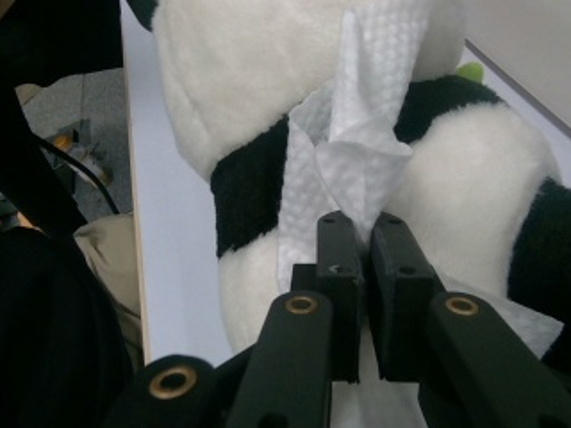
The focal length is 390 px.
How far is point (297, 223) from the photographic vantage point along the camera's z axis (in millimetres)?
117

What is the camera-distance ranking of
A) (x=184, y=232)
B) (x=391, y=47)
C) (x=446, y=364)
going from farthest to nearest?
(x=184, y=232)
(x=391, y=47)
(x=446, y=364)

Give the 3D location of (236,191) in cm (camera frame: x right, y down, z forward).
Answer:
(-1.8, -0.9, 15.1)

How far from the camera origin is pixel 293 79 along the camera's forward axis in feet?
0.462

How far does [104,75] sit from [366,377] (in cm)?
179.9

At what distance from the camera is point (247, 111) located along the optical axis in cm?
15.8

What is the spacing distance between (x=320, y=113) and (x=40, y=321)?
0.307 metres

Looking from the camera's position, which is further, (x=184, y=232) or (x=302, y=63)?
(x=184, y=232)

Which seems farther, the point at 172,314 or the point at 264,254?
the point at 172,314

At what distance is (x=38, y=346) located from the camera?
315mm

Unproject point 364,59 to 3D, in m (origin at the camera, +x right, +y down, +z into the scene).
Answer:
(0.024, -0.047, 0.116)

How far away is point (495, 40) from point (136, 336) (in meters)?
0.391

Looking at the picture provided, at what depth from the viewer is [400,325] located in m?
0.073

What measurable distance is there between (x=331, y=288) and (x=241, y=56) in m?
0.113

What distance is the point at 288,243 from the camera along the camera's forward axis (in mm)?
116

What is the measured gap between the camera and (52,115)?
155.0cm

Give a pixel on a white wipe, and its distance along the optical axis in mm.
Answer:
(352, 145), 99 mm

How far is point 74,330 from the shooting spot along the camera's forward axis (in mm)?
332
